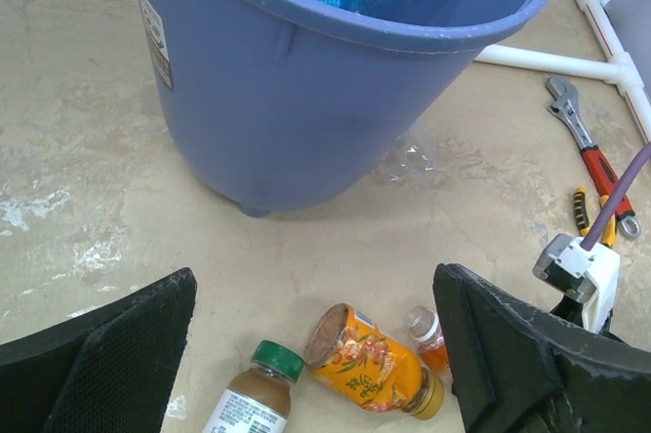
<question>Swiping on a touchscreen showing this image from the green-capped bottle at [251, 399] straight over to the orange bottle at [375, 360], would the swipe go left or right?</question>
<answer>right</answer>
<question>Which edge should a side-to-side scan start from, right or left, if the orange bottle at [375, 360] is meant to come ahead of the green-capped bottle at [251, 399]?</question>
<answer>right</answer>
